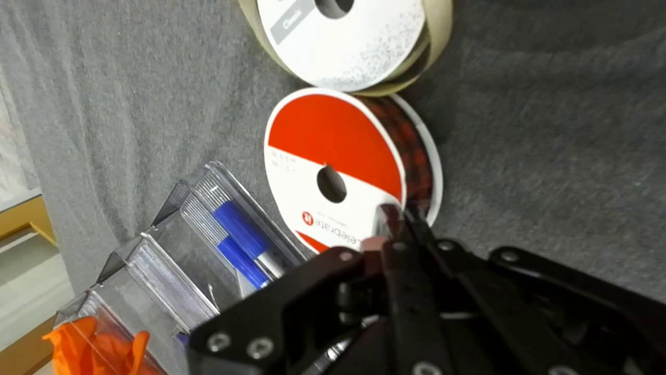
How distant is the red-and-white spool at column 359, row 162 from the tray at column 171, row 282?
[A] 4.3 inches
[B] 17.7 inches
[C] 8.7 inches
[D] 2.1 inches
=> C
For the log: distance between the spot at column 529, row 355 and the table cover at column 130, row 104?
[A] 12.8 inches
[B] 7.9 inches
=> A
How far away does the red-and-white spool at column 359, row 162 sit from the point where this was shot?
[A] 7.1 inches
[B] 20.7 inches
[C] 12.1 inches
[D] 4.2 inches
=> A
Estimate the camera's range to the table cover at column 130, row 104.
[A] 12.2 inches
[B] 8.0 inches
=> A
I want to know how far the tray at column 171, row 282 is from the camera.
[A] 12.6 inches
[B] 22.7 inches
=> A
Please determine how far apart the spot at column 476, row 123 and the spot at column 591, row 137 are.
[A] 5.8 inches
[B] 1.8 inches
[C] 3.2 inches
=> B
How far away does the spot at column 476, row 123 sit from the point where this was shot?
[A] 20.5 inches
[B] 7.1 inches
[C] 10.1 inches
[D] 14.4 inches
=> B
